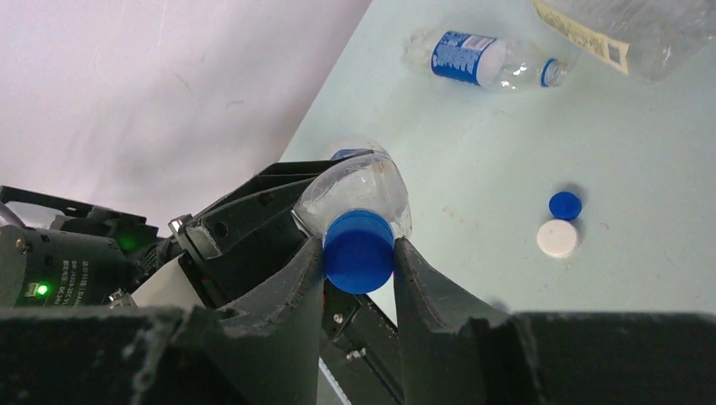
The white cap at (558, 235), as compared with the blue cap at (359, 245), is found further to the right in the image.
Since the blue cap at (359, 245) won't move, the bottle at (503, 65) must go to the left in the image to meet it.
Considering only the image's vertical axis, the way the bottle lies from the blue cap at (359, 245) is up.
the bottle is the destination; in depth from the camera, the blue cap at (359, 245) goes farther
